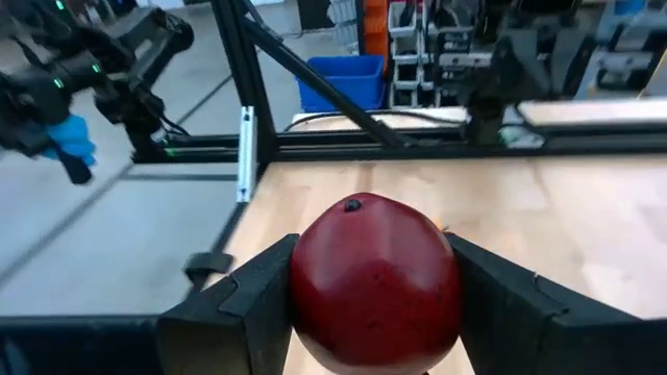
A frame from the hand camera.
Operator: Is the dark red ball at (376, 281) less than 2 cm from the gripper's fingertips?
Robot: no
